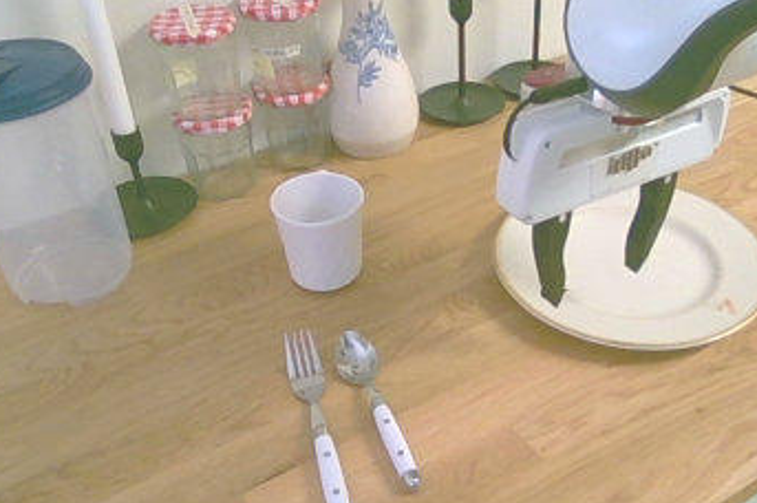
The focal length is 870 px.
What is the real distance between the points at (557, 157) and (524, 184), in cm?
3.1
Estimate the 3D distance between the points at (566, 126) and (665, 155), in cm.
11.2
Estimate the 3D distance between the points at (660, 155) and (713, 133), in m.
0.054
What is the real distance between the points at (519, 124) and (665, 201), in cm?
18.0
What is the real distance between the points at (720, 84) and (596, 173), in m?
0.174
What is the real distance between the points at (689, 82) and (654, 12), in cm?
4.0
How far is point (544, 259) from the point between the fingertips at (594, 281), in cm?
6.7
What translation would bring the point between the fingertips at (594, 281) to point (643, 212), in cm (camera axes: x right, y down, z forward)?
3.7, -5.6, -1.7
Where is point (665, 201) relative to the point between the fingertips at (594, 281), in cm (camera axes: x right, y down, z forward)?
5.3, -6.5, -2.3
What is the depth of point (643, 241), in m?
0.716
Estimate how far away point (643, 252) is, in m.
0.720
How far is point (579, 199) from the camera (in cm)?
63.0
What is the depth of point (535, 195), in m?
0.602
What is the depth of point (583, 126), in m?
0.594
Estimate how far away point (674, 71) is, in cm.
43.1
